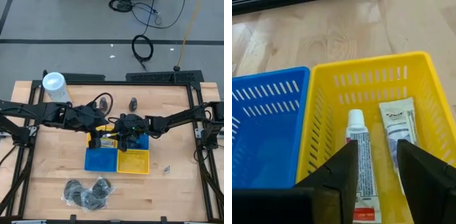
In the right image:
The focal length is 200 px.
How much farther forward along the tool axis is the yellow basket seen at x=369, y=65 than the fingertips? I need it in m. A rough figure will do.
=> The yellow basket seen at x=369, y=65 is 0.10m ahead.
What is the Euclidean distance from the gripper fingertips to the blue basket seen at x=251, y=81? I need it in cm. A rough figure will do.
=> It measures 16cm.
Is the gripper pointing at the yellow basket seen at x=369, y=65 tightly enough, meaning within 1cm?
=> No
